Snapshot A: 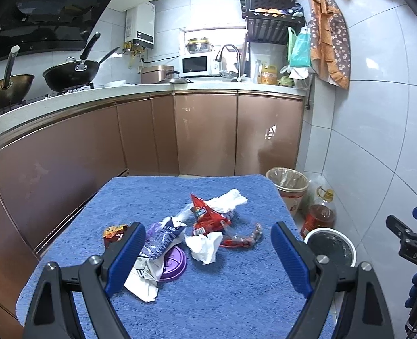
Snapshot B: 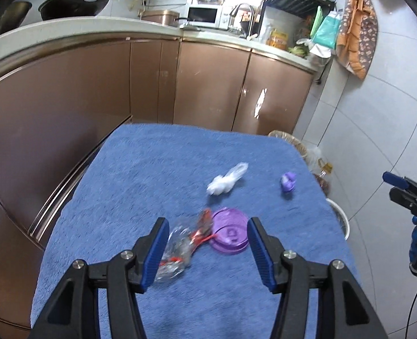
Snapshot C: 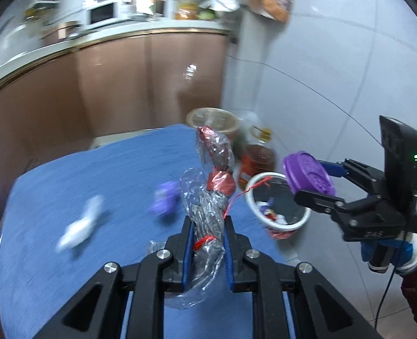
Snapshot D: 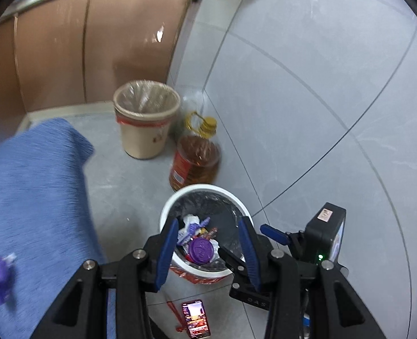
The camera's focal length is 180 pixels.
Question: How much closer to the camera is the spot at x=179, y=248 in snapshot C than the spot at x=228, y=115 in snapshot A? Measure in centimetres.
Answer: 106.0 centimetres.

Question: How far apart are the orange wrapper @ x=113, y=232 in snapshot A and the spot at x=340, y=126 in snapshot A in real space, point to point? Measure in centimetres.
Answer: About 106.2 centimetres.

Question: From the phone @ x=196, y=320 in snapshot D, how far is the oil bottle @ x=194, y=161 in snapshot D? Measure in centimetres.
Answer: About 56.2 centimetres.

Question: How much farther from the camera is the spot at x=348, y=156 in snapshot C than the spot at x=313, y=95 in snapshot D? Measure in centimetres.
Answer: 12.3 centimetres.

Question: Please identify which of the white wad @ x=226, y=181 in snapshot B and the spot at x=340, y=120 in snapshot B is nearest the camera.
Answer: The white wad @ x=226, y=181 in snapshot B.

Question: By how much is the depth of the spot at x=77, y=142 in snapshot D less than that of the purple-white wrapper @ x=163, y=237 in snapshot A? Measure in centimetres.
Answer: 7.1 centimetres.

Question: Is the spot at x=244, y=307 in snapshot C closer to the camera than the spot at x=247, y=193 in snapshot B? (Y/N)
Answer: Y.

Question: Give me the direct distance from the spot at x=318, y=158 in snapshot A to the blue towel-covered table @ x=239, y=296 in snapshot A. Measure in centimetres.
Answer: About 99.7 centimetres.

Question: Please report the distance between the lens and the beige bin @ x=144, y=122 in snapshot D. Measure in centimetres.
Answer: About 57.7 centimetres.

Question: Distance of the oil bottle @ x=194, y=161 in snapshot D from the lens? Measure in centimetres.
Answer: About 58.0 centimetres.

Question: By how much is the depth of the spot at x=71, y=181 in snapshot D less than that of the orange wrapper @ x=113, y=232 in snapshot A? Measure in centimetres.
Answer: 10.7 centimetres.

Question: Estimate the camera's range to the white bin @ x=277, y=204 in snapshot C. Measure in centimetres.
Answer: About 70.5 centimetres.

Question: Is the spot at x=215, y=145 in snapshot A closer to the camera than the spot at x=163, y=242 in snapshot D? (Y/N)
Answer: N.

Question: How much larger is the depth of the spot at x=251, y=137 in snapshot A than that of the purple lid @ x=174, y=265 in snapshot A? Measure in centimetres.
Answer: About 90.4 centimetres.

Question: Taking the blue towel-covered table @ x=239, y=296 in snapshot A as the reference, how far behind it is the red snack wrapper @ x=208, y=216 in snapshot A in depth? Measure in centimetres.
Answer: About 11.8 centimetres.

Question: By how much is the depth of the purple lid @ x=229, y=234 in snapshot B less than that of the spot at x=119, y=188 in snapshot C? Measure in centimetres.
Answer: 4.8 centimetres.

